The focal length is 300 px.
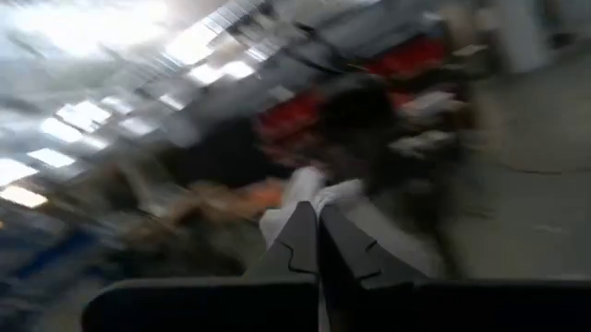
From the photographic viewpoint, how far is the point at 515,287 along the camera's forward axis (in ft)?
0.117

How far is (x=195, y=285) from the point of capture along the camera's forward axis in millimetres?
36

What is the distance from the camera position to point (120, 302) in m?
0.035

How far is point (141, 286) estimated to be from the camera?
0.116 feet

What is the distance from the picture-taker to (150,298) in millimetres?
35

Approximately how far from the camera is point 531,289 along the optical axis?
0.036 meters

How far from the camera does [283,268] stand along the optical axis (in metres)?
0.063

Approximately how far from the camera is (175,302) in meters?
0.035
